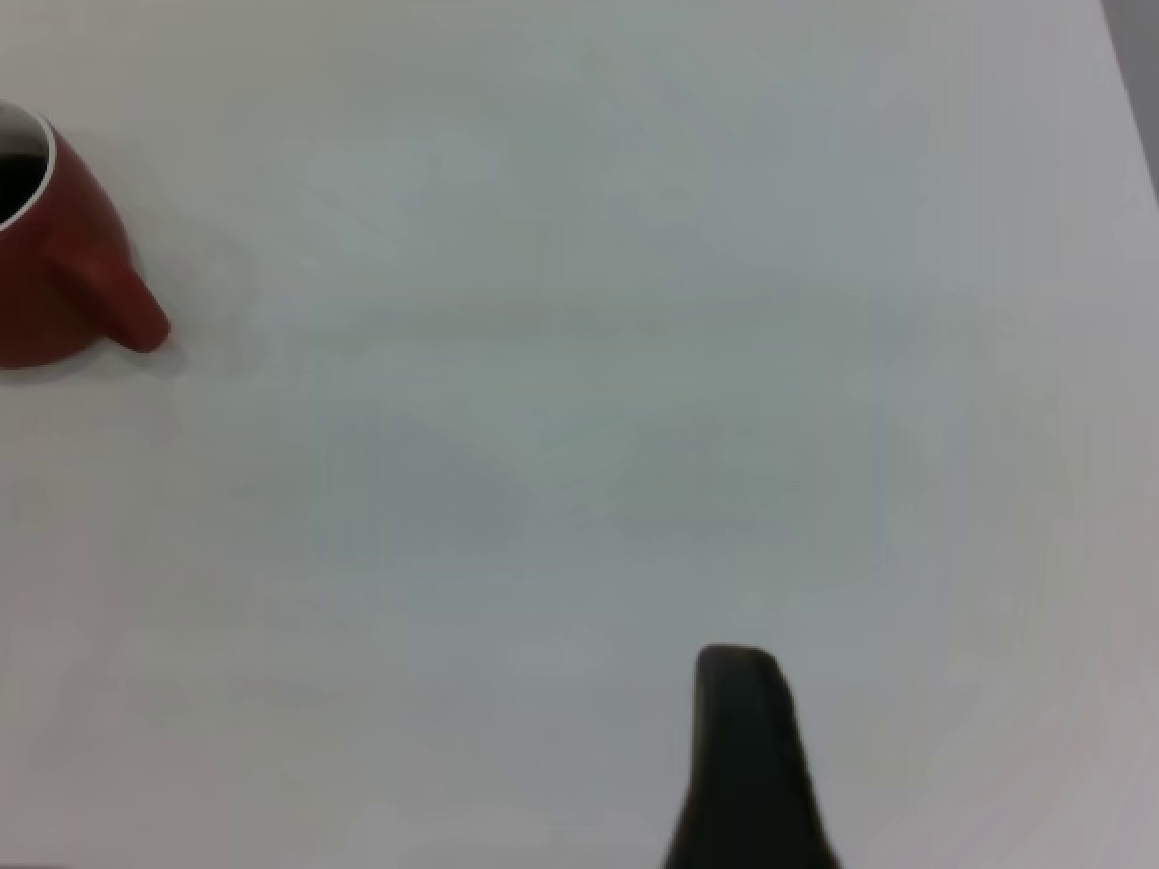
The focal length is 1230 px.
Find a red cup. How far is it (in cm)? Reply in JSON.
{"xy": [5, 240], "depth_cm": 49.2}
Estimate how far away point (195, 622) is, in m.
0.50
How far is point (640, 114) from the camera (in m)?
0.63
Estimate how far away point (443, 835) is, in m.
0.46
